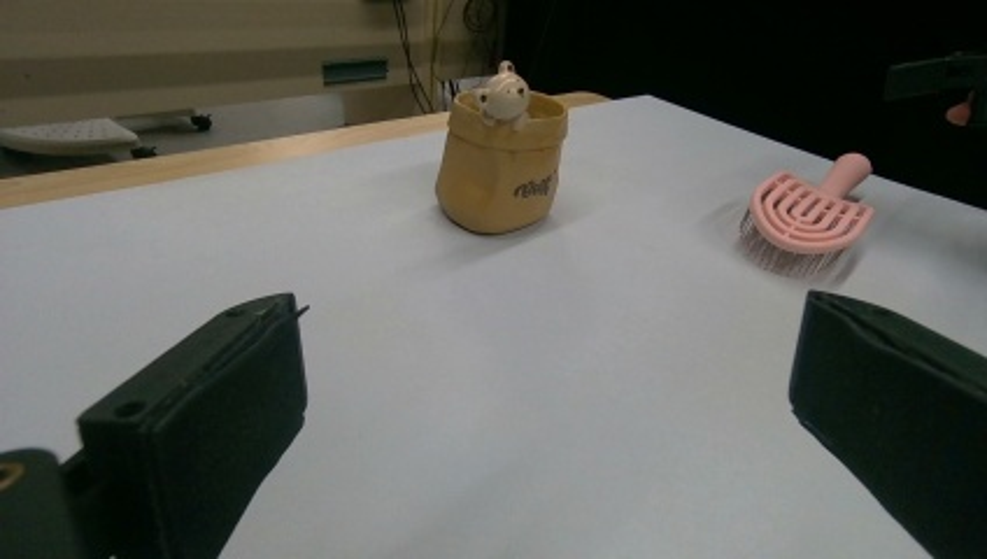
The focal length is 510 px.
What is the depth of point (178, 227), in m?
0.31
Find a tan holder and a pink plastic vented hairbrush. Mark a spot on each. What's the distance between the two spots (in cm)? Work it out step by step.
Tan holder: at (499, 171), depth ≈ 31.3 cm
Pink plastic vented hairbrush: at (804, 222), depth ≈ 34.4 cm
Offset across the image ≈ 21.1 cm
Depth offset = 34.4 − 31.3 = 3.1 cm
Distance = √(offset across the image² + depth offset²) = √(21.1² + 3.1²) = 21.3 cm
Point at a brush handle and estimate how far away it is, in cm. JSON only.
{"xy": [848, 173], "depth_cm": 42.3}
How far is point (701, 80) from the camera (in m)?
1.33
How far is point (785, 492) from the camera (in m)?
0.20
